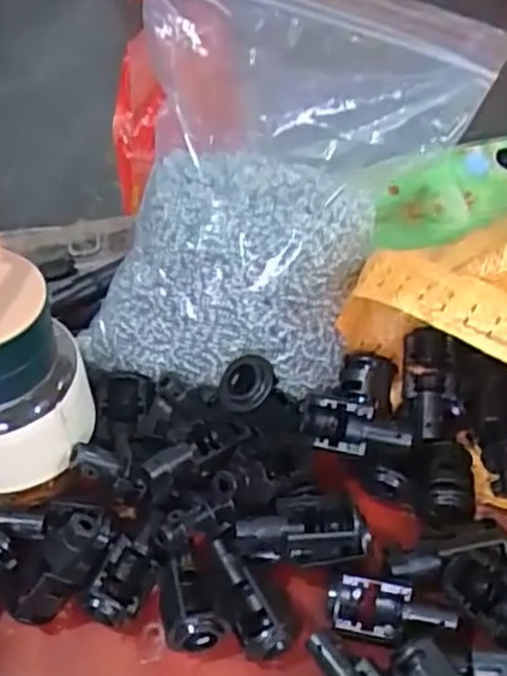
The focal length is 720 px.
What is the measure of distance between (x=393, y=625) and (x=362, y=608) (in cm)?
1.4

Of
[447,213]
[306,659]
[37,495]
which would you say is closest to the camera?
[306,659]

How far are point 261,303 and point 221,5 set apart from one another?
131 mm

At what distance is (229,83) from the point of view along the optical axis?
363mm

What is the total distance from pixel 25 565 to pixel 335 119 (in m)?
0.251

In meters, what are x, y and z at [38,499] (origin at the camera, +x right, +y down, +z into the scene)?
(-0.101, 0.076, 0.335)

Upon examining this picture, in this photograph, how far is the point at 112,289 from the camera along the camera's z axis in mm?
367

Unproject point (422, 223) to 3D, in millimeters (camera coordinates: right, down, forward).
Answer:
(97, -65, 423)

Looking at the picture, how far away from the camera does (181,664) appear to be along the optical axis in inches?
11.71

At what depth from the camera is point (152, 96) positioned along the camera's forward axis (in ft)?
2.458

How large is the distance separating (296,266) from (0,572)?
18.8 cm

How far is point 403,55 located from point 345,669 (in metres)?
0.278

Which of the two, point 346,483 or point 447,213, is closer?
point 346,483

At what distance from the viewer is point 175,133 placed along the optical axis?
0.371 meters

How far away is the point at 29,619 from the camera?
0.293 meters

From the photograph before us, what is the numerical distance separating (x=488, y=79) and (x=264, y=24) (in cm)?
10.8

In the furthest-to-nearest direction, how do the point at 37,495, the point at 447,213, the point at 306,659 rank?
the point at 447,213, the point at 37,495, the point at 306,659

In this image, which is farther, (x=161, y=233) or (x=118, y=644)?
(x=161, y=233)

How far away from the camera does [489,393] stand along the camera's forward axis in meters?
0.352

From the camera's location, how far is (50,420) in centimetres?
30.5

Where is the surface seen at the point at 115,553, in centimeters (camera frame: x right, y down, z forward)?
(-6.1, 9.5, 31.1)

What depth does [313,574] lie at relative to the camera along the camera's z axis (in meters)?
0.318
